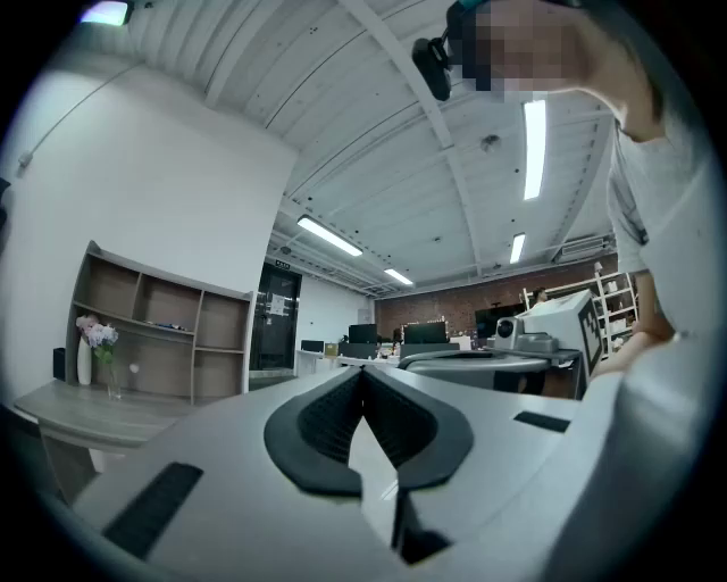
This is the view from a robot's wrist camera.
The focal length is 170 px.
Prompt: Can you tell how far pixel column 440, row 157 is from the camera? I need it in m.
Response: 1.415 metres, roughly.

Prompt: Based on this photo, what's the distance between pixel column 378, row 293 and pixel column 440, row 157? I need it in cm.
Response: They're about 399.7 centimetres apart.

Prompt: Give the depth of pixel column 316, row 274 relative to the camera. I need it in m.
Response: Looks like 4.236 metres.

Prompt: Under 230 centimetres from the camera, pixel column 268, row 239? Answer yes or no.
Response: Yes.

